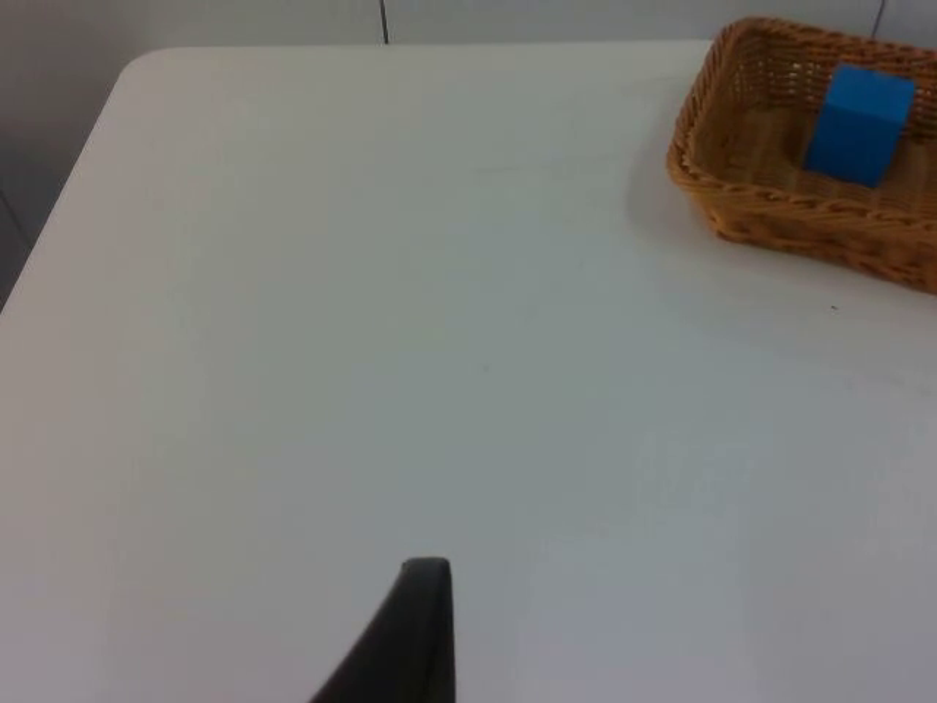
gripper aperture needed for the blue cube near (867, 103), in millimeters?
48 mm
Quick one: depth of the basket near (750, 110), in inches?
25.3 in
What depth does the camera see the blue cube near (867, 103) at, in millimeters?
558 mm
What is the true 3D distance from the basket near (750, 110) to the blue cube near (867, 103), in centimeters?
9.8 cm
